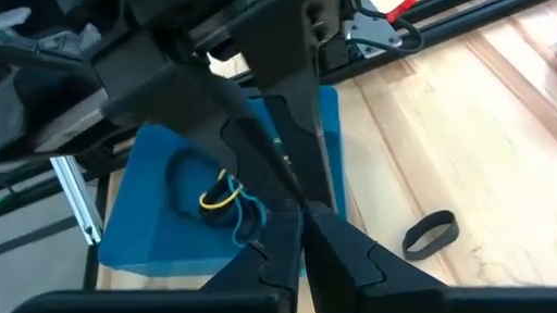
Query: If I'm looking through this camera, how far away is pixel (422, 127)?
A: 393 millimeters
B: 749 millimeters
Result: A
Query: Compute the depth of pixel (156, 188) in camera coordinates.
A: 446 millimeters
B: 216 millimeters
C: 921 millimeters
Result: A
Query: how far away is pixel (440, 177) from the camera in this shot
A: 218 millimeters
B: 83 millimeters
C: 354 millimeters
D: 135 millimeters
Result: C
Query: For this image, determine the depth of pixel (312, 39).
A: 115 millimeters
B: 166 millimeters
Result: A
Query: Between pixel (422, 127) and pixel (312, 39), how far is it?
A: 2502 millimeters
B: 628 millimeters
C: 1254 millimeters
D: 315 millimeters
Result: D
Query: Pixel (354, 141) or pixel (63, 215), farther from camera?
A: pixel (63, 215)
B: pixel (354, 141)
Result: A
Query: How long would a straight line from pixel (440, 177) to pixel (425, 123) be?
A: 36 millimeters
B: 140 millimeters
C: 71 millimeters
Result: C
